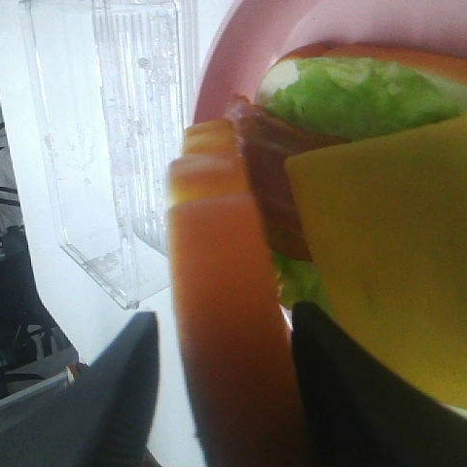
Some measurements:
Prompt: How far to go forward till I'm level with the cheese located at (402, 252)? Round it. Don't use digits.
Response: one inch

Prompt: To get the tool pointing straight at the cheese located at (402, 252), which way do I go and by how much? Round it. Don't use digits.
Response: right by two inches, then up by zero inches

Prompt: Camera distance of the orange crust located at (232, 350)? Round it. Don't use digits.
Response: four inches

